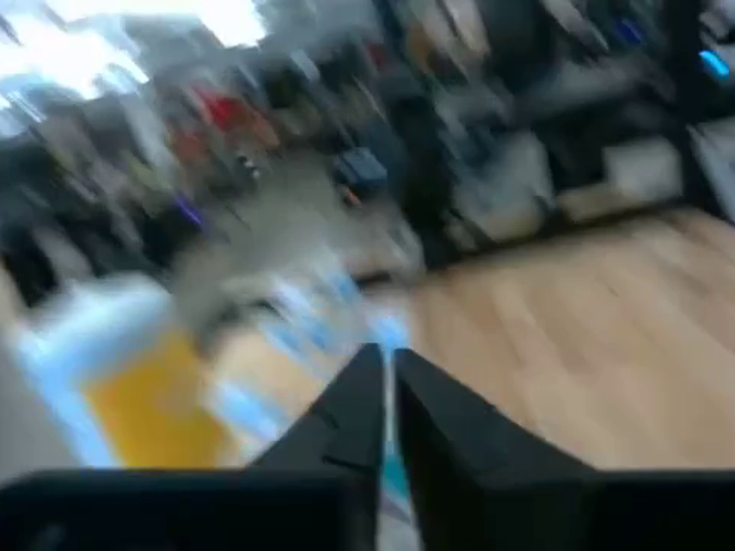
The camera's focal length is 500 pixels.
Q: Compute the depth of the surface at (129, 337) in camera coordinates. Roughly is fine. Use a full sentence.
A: Seen from the camera, the surface at (129, 337) lies at a depth of 34 centimeters.
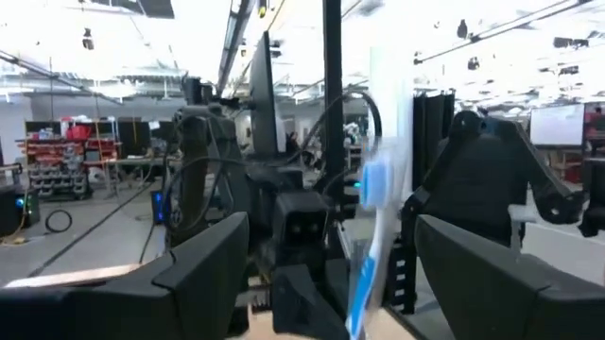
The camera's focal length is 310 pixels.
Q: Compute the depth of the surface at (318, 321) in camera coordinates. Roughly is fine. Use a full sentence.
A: Seen from the camera, the surface at (318, 321) lies at a depth of 25 centimeters.
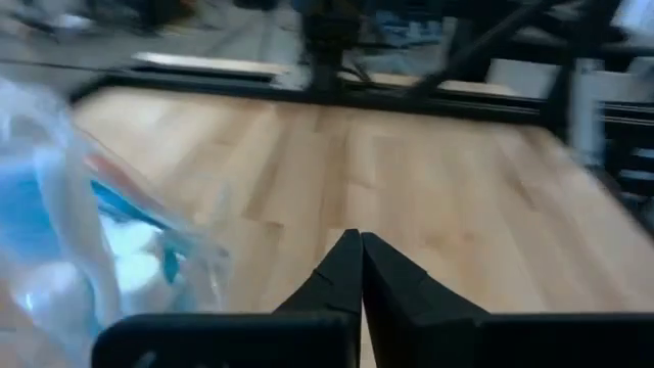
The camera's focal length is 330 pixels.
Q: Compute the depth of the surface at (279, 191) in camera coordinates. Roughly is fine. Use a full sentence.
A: Seen from the camera, the surface at (279, 191) lies at a depth of 36 centimeters.
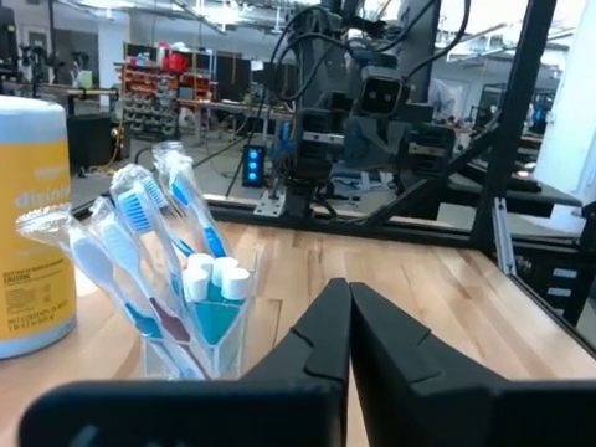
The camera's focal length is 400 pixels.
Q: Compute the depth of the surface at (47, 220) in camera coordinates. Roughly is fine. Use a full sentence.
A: Seen from the camera, the surface at (47, 220) lies at a depth of 20 centimeters.
